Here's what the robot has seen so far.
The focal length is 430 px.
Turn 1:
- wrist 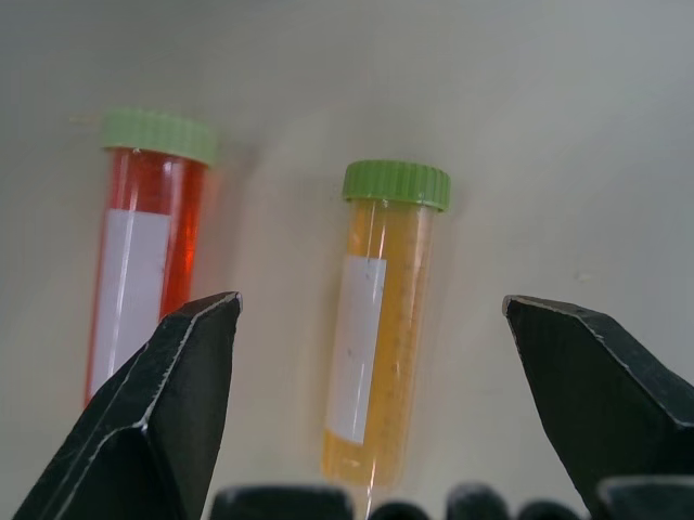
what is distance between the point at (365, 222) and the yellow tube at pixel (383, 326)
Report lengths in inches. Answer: 1.4
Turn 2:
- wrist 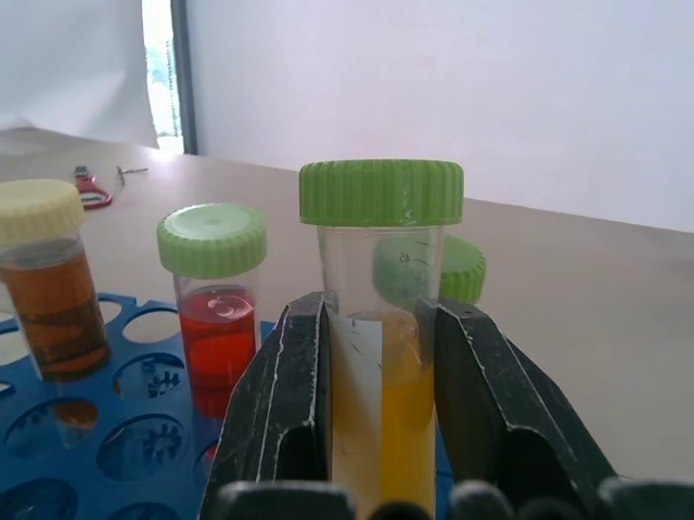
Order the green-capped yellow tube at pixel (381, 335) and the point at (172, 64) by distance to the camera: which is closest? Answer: green-capped yellow tube at pixel (381, 335)
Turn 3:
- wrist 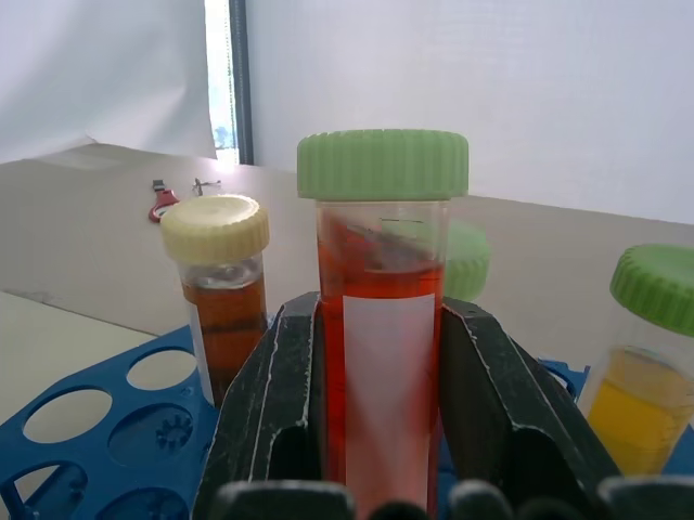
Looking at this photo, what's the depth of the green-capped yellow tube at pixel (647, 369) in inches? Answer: 4.7
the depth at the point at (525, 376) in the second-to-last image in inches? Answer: 2.6
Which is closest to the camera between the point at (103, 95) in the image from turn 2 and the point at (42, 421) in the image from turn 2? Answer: point at (42, 421) in the image from turn 2
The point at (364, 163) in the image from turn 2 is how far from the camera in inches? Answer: 3.0
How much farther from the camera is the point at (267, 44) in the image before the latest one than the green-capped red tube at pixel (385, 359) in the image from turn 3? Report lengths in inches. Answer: 29.6
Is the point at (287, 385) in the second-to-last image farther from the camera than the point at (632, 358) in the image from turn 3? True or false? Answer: False.
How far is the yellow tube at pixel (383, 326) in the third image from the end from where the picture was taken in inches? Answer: 5.5
